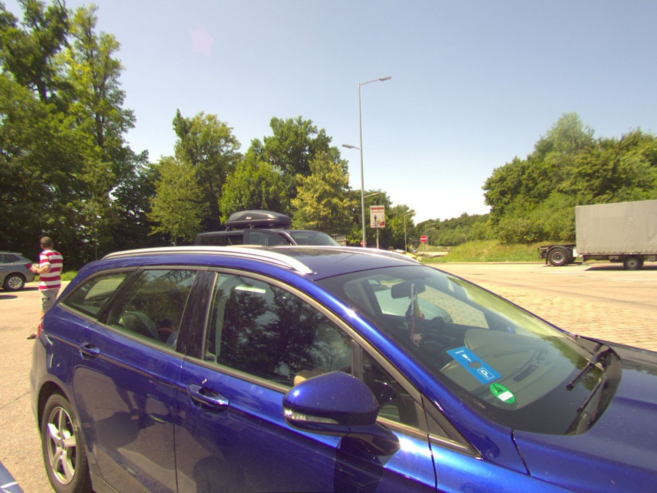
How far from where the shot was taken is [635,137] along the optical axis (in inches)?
1647

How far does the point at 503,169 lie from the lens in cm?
5176

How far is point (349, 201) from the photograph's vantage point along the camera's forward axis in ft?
80.0

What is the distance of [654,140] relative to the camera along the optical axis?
46.1 metres

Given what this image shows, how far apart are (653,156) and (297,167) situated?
4997 centimetres

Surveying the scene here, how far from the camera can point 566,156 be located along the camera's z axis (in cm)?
4527

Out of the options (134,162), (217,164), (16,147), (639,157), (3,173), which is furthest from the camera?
(217,164)

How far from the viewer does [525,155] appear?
51051mm

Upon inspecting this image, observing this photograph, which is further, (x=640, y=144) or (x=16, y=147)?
(x=640, y=144)

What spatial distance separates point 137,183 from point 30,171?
13427 millimetres

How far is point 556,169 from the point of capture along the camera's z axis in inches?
1893

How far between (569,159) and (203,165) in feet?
131

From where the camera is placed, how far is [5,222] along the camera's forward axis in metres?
24.1

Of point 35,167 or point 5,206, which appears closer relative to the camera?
point 5,206

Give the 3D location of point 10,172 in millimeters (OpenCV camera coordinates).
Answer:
(-21269, -4775, 25947)

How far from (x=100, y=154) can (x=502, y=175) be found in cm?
4131

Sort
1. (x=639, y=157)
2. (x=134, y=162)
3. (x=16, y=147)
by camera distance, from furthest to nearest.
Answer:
(x=134, y=162) > (x=639, y=157) > (x=16, y=147)

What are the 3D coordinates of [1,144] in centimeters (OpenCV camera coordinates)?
(-2039, -620, 2418)

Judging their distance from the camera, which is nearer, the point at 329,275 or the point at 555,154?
the point at 329,275

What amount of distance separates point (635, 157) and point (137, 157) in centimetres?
4777

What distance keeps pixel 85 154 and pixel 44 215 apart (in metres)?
8.41

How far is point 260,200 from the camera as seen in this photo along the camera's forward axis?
34.4m

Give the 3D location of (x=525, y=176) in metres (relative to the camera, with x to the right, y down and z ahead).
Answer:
(21.52, -7.45, 46.61)
